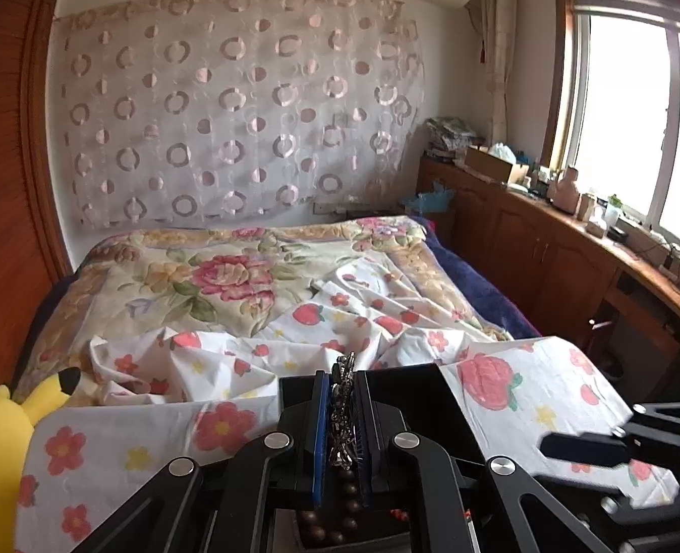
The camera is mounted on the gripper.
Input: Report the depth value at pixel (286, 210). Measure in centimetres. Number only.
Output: 197.4
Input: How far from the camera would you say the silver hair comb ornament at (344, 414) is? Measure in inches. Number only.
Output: 4.3
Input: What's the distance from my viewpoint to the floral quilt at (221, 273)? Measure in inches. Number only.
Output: 36.8
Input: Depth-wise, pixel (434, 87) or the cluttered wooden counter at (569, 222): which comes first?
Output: cluttered wooden counter at (569, 222)
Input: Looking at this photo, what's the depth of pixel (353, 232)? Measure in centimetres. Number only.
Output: 126.2
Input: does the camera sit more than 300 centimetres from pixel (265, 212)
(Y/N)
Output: N
